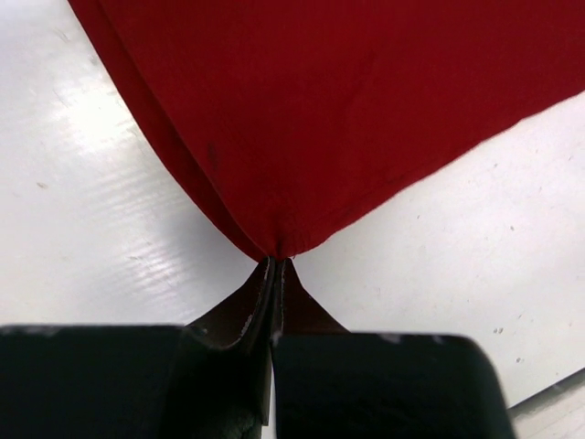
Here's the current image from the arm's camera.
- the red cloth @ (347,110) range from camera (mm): 195
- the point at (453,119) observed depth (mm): 210
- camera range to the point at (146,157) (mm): 181
